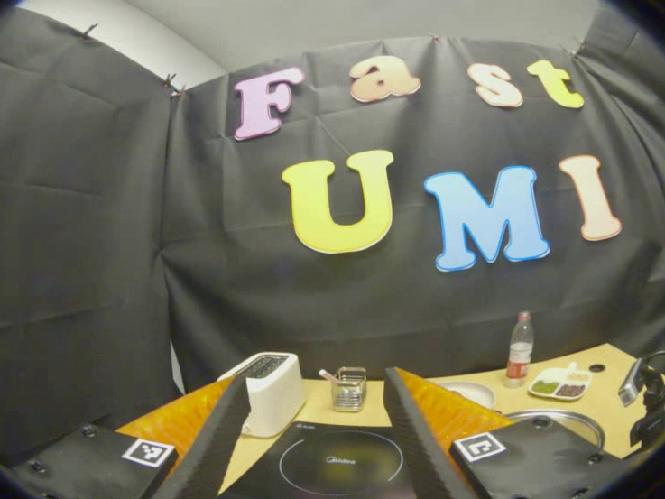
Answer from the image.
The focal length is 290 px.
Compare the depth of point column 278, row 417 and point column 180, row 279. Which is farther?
Point column 180, row 279
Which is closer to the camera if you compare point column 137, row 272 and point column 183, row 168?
Point column 137, row 272
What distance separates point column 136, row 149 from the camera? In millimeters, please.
Roughly 886 mm
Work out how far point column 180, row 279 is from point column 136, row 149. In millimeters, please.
Roughly 621 mm
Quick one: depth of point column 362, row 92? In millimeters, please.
Roughly 888 mm
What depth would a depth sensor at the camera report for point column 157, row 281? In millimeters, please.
Roughly 897 mm
